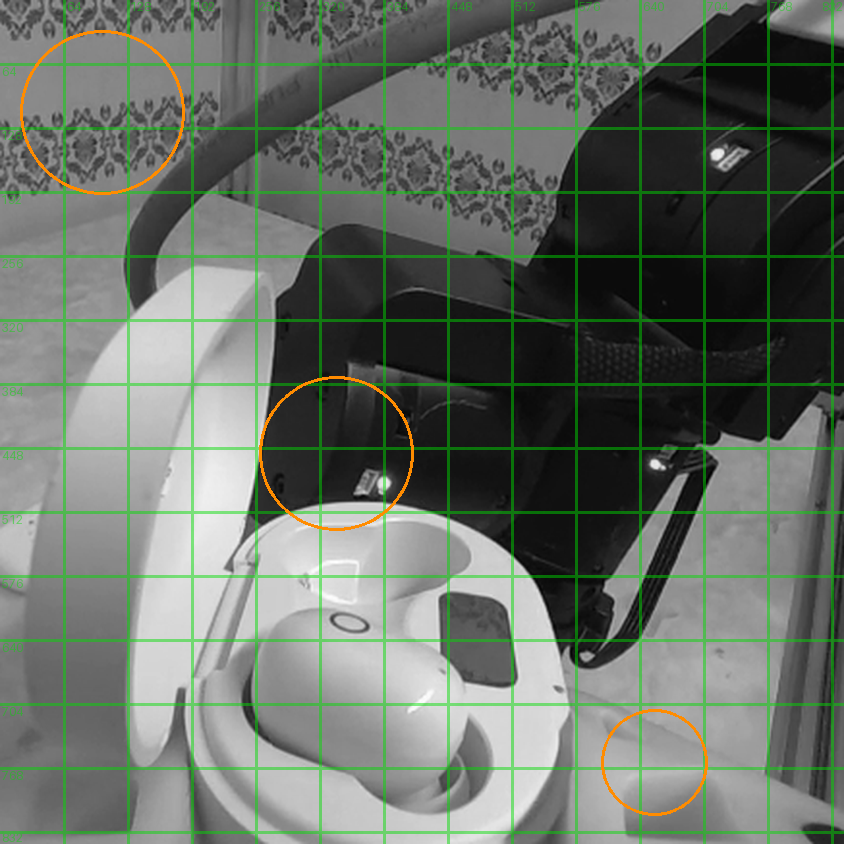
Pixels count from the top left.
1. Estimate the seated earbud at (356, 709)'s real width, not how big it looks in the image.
1.4cm.
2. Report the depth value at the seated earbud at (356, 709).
6.7cm.
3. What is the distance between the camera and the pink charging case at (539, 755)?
7.2cm.
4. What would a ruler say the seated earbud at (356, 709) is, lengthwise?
2.1cm.
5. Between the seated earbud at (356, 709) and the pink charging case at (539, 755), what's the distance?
1.9cm.
